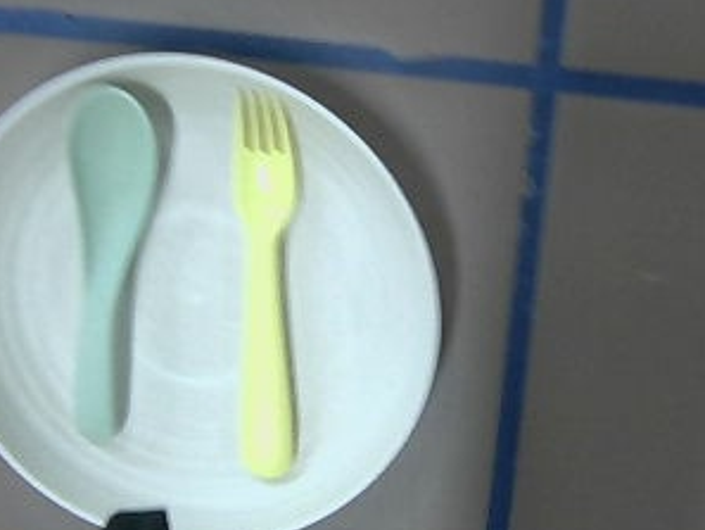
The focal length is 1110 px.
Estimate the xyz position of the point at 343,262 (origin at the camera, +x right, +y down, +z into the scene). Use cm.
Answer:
(-0.4, -0.1, 45.4)

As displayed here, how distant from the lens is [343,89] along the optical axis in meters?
0.44

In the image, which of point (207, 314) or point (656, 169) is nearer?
point (656, 169)

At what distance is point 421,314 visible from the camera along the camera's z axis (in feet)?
1.48

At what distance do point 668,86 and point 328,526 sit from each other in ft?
0.77

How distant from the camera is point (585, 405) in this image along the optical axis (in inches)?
18.12

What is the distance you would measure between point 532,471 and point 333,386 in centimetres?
9.3

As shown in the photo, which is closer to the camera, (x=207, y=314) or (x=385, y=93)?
(x=385, y=93)

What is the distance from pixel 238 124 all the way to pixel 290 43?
0.04 meters

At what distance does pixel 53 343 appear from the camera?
473 mm

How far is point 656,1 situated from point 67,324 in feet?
0.89

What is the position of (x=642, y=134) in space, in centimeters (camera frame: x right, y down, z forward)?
(11.4, -5.1, 43.0)

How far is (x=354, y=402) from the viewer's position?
0.46 meters

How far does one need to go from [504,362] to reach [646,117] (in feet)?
0.38

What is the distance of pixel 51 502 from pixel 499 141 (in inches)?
9.89

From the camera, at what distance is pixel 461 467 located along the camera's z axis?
47.3 cm

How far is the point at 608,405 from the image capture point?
1.506ft

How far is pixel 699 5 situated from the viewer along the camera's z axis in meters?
0.42

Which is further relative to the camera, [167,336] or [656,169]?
[167,336]

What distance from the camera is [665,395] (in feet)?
1.50

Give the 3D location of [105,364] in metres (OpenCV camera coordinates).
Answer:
(-0.100, 0.041, 0.460)
